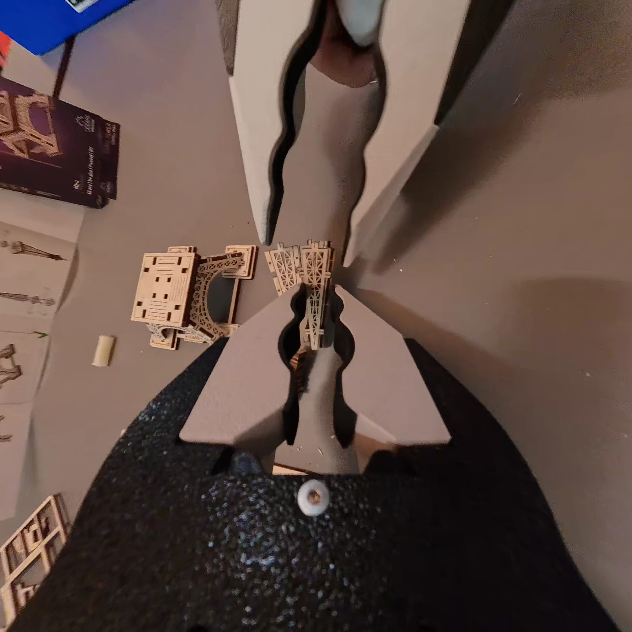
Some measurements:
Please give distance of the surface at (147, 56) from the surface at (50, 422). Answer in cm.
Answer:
37.7 centimeters.
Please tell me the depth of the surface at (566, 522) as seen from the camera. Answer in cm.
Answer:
11.7 centimeters.
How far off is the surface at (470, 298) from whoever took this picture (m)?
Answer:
0.143 meters.
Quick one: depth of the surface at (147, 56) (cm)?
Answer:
27.8 centimeters.
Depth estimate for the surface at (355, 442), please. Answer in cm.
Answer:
7.2 centimeters.
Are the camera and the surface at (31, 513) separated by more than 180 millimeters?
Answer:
Yes.
